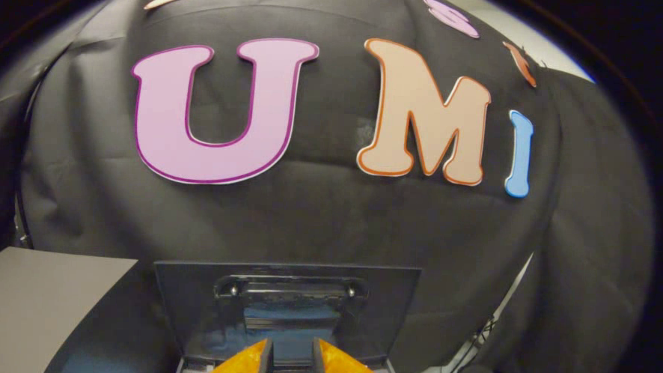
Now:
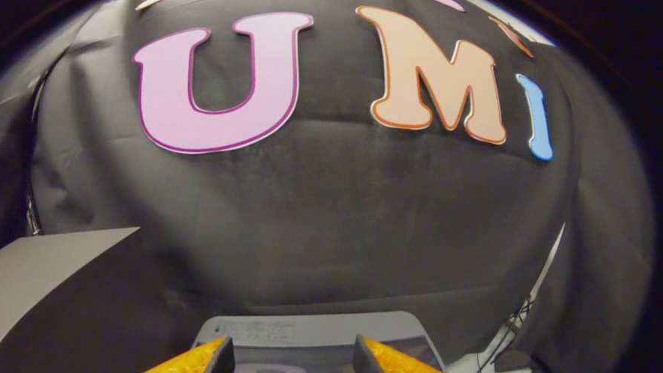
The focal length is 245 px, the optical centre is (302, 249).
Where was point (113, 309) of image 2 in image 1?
[120, 336]
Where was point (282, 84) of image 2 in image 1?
[277, 123]
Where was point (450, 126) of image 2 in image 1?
[429, 171]
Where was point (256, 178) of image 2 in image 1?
[243, 212]
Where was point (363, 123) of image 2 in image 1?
[348, 167]
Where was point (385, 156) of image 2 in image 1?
[364, 198]
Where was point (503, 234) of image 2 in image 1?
[467, 265]
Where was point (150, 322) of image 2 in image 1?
[146, 342]
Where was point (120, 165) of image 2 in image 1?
[112, 185]
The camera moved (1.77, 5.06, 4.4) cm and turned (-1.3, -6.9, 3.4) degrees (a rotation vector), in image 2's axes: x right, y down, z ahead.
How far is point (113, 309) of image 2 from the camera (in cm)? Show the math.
In image 1: (120, 336)
Lens distortion: too large to triangulate
Depth by eye ≈ 18.8 cm
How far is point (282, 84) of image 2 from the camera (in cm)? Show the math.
In image 1: (277, 123)
Lens distortion: too large to triangulate
Depth by eye ≈ 27.2 cm
